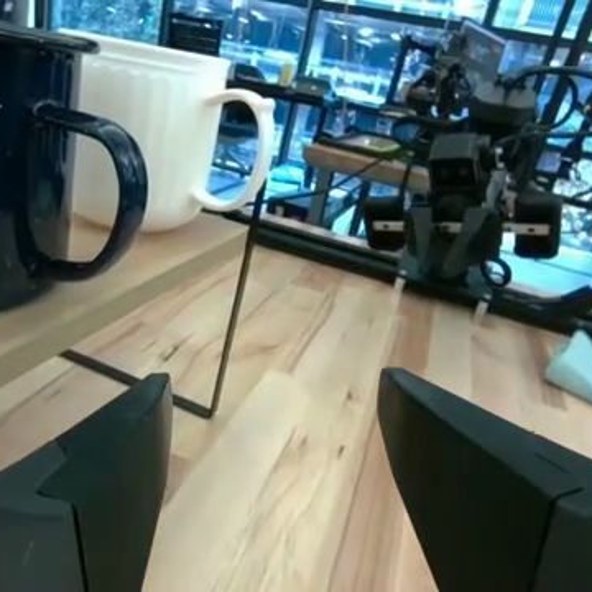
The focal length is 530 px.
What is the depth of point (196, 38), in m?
3.797
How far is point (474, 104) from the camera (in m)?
0.547
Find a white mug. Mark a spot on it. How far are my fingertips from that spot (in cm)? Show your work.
Where the fingertips would meet: at (273, 394), depth ≈ 11.0 cm
White mug: at (150, 87), depth ≈ 24.6 cm
Forward = object depth − fingertip depth = 24.6 − 11.0 = 13.6 cm
Right of the fingertips ≈ -4.4 cm
Down from the fingertips ≈ -11.8 cm
Straight-line distance = √(forward² + right² + down²) = √(13.6² + (-4.4)² + (-11.8)²) = 18.5 cm
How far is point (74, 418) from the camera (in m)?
0.367
